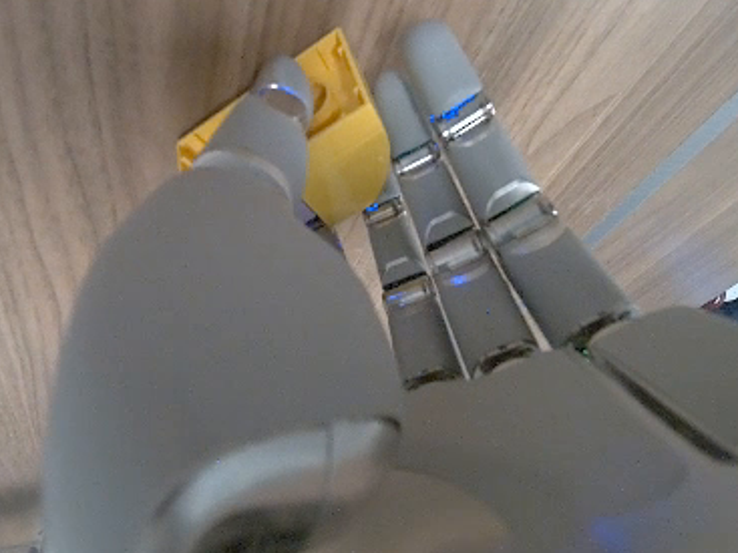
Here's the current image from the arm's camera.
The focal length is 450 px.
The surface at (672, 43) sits 0.190 metres from the camera.
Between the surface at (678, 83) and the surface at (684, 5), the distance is 0.041 metres.
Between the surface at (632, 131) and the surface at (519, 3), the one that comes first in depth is the surface at (519, 3).
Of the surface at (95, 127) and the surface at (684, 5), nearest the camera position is the surface at (95, 127).
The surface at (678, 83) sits 0.209 metres from the camera.
